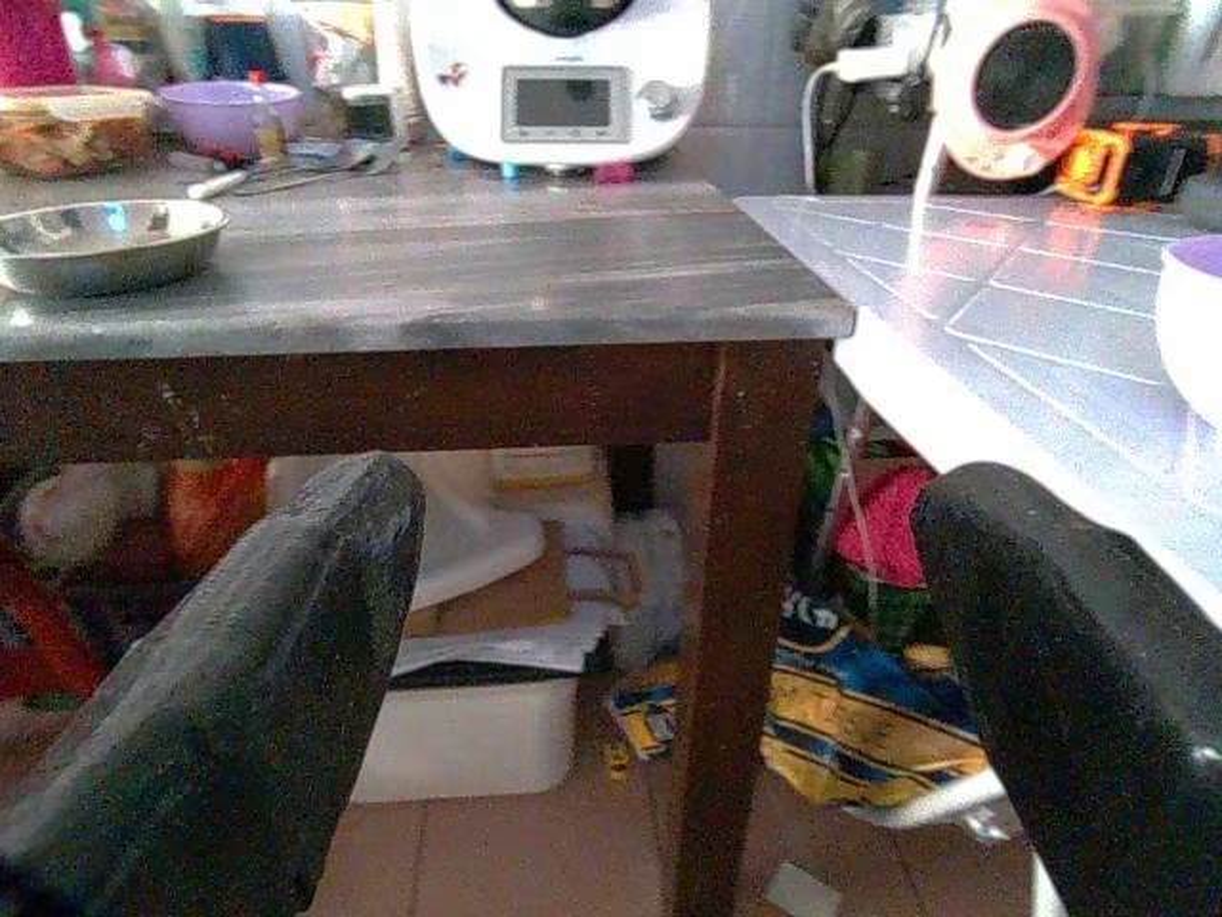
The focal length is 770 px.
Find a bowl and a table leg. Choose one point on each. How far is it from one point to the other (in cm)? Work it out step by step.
Bowl: pixel (1190, 287), depth ~ 25.3 cm
Table leg: pixel (766, 381), depth ~ 45.0 cm
Gap in the image plane ~ 10.1 cm
Depth gap = 45.0 - 25.3 = 19.7 cm
Straight-line distance = sqrt(gap in the image plane**2 + depth gap**2) = sqrt(10.1**2 + 19.7**2) = 22.1 cm
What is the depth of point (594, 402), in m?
0.45
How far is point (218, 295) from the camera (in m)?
0.43
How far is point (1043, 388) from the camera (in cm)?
32.5
